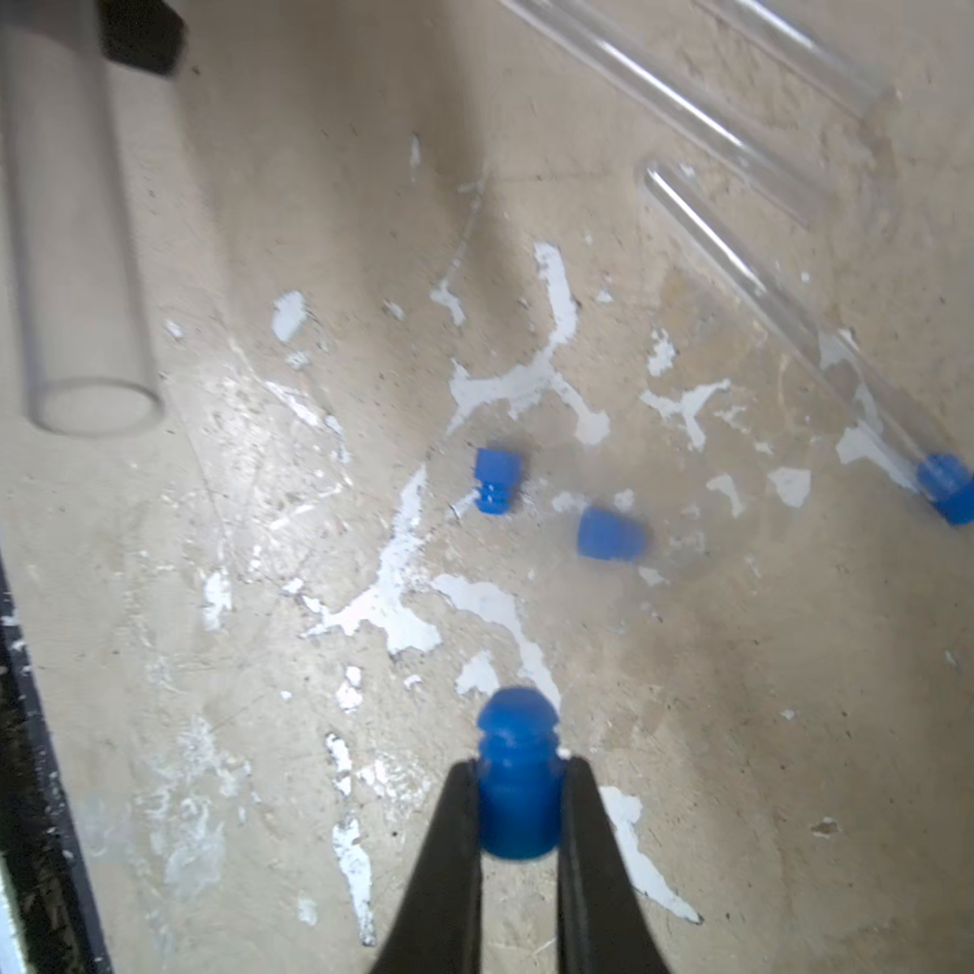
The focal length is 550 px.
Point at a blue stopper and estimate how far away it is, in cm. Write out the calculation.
Location: (521, 769)
Opposite edges: (476, 773), (563, 773)
Span in pixels = 563 - 476 = 87 px
Actual span ~ 1.4 cm
Distance from the camera = focal length * actual span / span in pixels = 550 * 1.4 / 87 = 8.9 cm
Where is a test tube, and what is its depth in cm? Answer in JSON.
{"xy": [921, 458], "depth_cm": 19.1}
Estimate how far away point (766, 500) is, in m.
0.20
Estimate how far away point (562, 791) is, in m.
0.09
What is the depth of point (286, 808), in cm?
19.3
